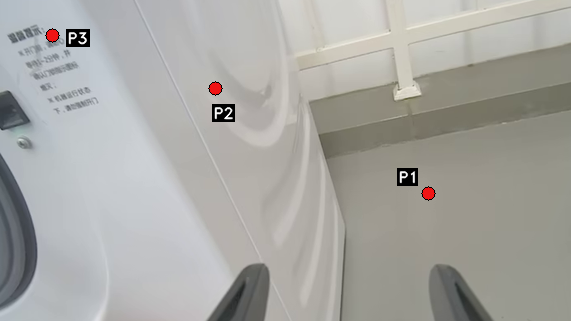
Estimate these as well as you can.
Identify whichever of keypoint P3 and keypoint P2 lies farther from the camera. Keypoint P2.
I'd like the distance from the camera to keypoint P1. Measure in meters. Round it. 0.83 m.
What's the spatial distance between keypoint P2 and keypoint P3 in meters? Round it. 0.13 m.
